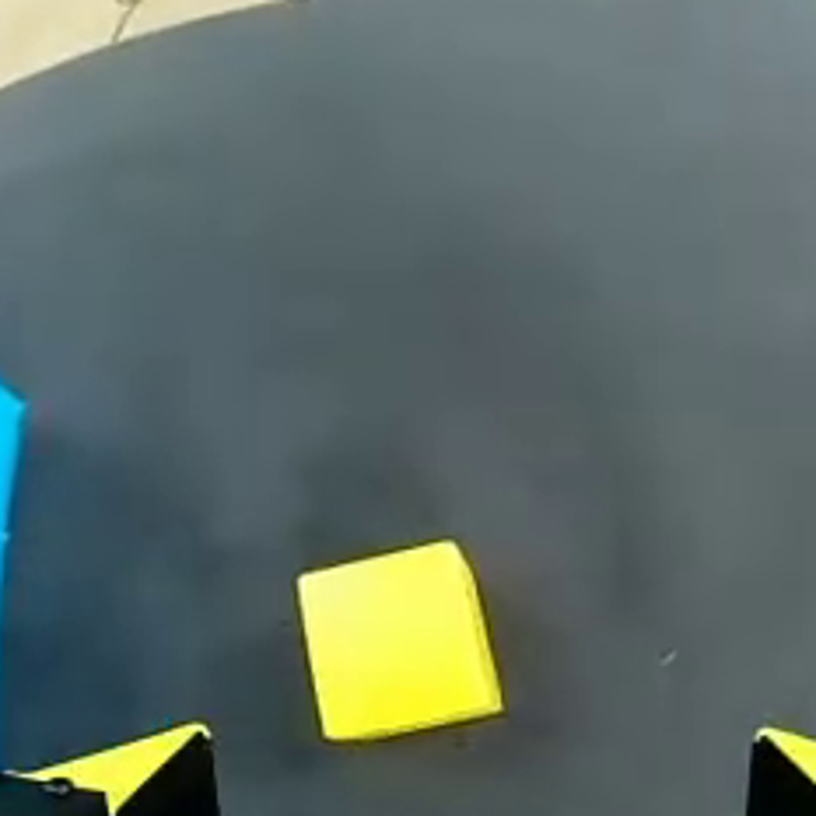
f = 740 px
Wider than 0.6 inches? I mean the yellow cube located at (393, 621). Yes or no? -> Yes
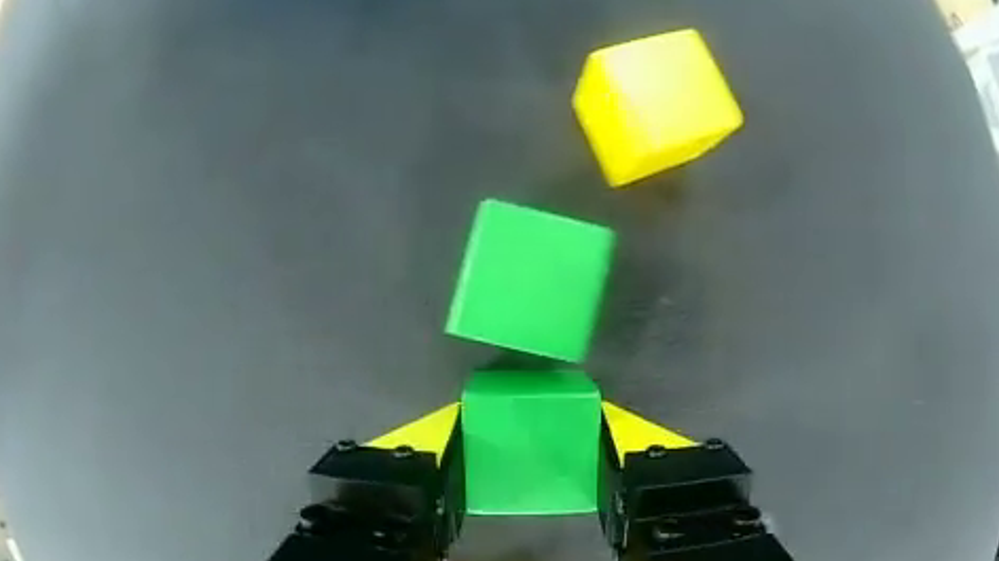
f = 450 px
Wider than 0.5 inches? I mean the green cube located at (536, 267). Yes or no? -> Yes
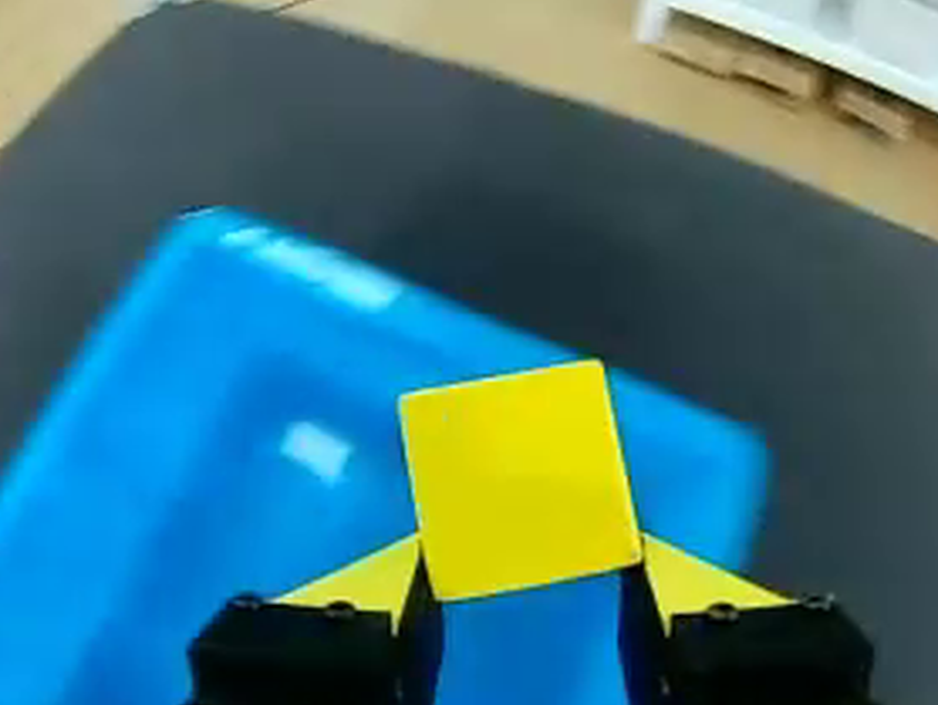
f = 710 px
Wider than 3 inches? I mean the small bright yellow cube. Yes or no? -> No
